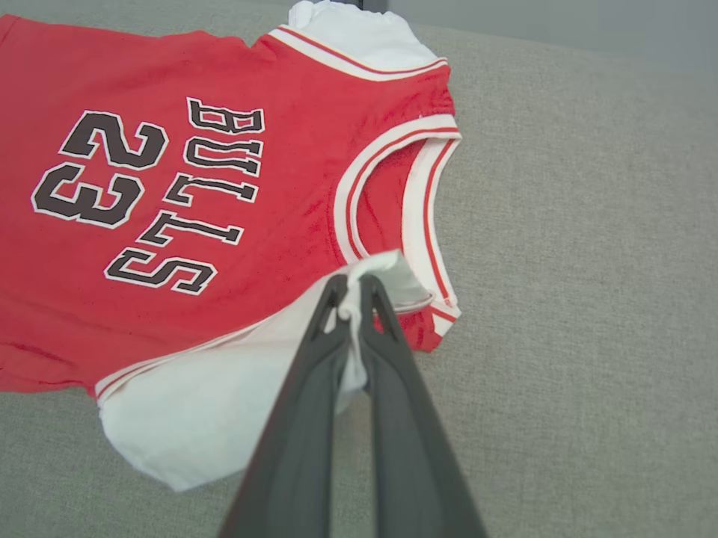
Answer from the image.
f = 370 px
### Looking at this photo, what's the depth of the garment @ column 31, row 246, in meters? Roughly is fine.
0.24 m

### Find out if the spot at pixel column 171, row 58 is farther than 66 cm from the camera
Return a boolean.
false

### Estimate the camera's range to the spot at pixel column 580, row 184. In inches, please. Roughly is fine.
10 in

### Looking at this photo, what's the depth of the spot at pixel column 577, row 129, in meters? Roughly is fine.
0.28 m

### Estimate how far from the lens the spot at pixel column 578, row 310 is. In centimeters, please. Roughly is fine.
23 cm

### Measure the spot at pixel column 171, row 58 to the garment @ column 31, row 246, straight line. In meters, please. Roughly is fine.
0.18 m

